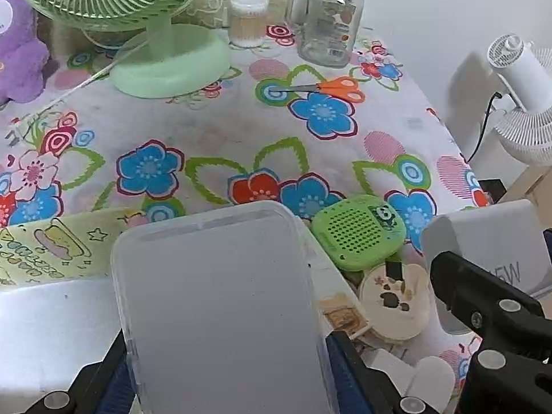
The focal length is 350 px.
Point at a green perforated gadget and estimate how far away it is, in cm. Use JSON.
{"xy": [360, 231], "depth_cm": 31.5}
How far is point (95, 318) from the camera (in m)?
0.282
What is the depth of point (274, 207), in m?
0.102
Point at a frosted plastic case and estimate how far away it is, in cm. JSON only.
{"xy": [229, 365], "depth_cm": 9.2}
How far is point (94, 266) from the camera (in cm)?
26.9
